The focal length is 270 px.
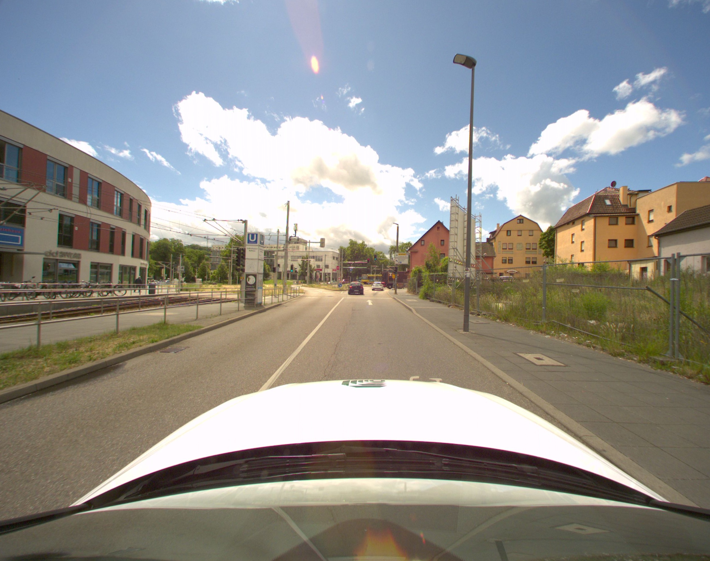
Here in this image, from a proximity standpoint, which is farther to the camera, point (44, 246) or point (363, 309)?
point (44, 246)

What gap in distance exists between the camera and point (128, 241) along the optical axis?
99.7 ft

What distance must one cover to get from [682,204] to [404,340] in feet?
144

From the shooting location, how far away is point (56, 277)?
21.7 metres

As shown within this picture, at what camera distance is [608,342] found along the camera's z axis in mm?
5525

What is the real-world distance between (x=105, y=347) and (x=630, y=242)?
5216 centimetres

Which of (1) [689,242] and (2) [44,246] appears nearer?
(1) [689,242]

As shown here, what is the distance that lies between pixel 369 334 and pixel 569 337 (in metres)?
5.15

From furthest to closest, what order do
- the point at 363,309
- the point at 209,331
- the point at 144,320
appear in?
the point at 363,309 → the point at 144,320 → the point at 209,331

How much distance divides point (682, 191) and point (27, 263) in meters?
62.7

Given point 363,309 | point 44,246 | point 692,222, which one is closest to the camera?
point 363,309

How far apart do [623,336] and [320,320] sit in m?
8.45

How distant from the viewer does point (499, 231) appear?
5988 cm

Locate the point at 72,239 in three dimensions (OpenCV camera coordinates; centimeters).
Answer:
(-2465, -336, 2280)

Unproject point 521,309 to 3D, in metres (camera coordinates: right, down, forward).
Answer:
(5.82, 1.10, 9.57)

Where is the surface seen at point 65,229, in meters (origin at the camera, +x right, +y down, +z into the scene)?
(-24.79, -4.06, 22.38)

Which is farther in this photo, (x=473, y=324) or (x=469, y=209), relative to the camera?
(x=473, y=324)

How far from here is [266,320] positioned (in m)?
10.0

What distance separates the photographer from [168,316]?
970 centimetres

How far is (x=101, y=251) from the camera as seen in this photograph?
25.9 meters

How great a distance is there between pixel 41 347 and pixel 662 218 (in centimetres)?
5127

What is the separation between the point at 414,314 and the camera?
12.2 m

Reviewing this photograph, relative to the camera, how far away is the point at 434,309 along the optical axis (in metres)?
13.2
